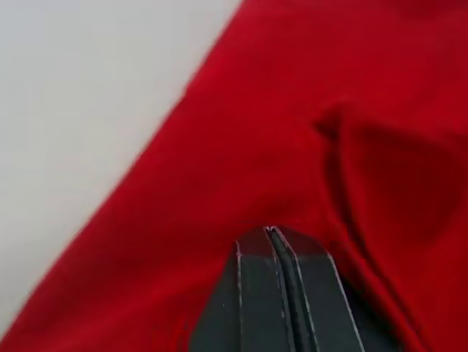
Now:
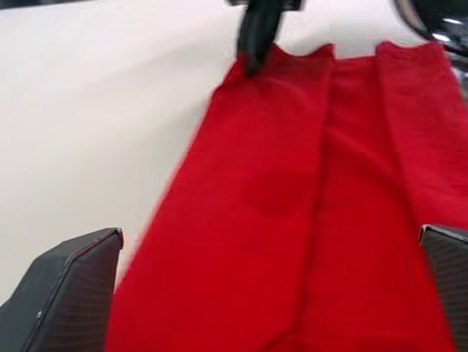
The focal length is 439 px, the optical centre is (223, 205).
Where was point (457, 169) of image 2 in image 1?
out of view
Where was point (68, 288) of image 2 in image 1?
on the gripper
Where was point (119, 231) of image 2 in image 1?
on the gripper
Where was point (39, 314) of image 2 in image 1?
on the gripper
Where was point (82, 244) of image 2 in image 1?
on the gripper
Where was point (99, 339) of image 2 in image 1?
on the gripper
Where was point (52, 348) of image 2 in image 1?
on the gripper
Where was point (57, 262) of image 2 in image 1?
on the gripper
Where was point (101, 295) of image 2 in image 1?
on the gripper
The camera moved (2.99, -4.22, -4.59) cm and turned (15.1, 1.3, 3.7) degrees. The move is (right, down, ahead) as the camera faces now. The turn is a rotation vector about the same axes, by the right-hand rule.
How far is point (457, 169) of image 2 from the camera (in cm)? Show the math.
In image 1: out of view, so can't triangulate
Estimated depth ≈ 25.3 cm
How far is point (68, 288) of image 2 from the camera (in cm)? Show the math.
In image 1: it moves with the camera, so can't triangulate
Estimated depth ≈ 6.9 cm
